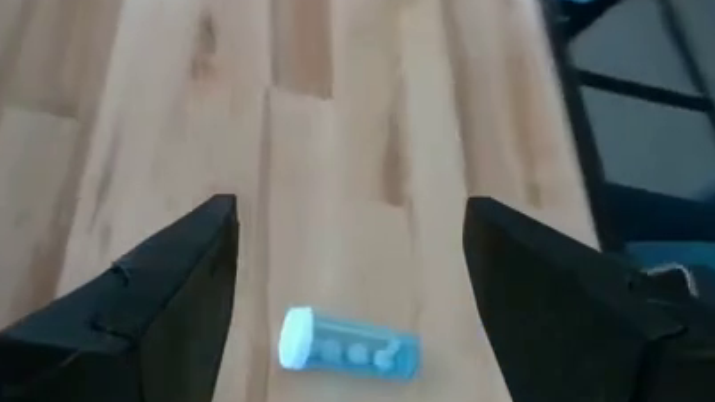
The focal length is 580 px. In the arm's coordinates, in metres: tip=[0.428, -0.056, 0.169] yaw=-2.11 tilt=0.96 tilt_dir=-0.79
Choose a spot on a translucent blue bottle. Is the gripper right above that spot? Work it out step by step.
Translucent blue bottle: pixel (360, 349)
Spot straight below the gripper: (200, 378)
Gap right in the picture ≈ 0.073 m
Gap up in the picture ≈ 0.014 m
Picture right, in the arm's axes = (cos(yaw), sin(yaw)) = (cos(-2.11), sin(-2.11)) = (-0.513, -0.858)
Picture up, in the arm's axes = (-sin(yaw), cos(yaw)) = (0.858, -0.513)
Move = gap right × picture right + gap up × picture up = 0.073 × (-0.513, -0.858) + 0.014 × (0.858, -0.513) = (-0.025, -0.070) m
New position = tip + move = (0.428, -0.056) + (-0.025, -0.070) = (0.403, -0.126) m
Length of the move = √((-0.025)² + (-0.070)²) = 0.074 m
Lined up (within 0.02 m)? 0.074 ≥ 0.02, so no
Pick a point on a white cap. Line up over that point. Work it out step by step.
White cap: pixel (296, 340)
Spot straight below the gripper: (200, 378)
Gap right in the picture ≈ 0.041 m
Gap up in the picture ≈ 0.017 m
Picture right, in the arm's axes = (cos(yaw), sin(yaw)) = (cos(-2.11), sin(-2.11)) = (-0.513, -0.858)
Picture up, in the arm's axes = (-sin(yaw), cos(yaw)) = (0.858, -0.513)
Move = gap right × picture right + gap up × picture up = 0.041 × (-0.513, -0.858) + 0.017 × (0.858, -0.513) = (-0.006, -0.044) m
New position = tip + move = (0.428, -0.056) + (-0.006, -0.044) = (0.422, -0.100) m
Length of the move = √((-0.006)² + (-0.044)²) = 0.044 m
Lined up to begin with (within 0.02 m)? 0.044 ≥ 0.02, so no
